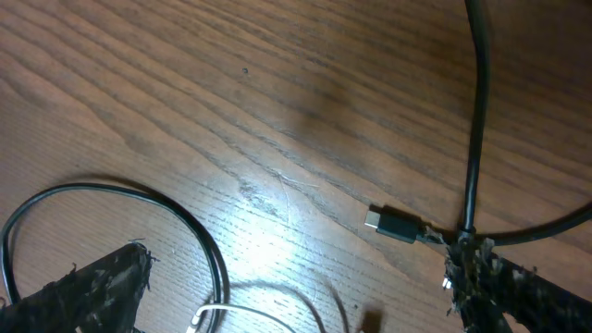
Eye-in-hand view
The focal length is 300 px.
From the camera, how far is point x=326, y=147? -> Estimated at 0.165 m.
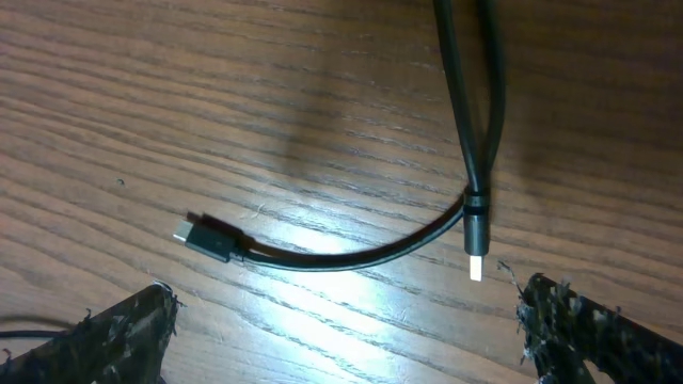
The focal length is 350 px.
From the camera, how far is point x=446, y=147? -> Estimated at 0.125 m.
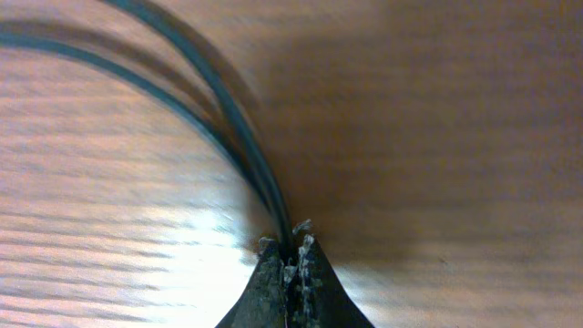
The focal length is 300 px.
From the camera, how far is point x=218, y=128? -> Estimated at 0.094 m.
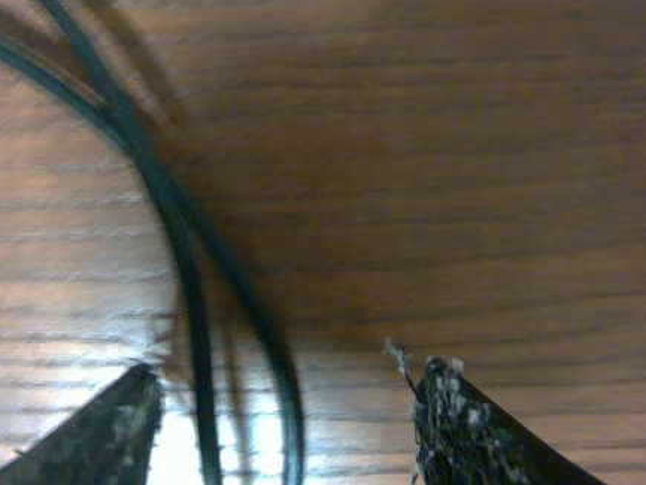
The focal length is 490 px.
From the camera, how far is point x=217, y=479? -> Estimated at 0.109 m.
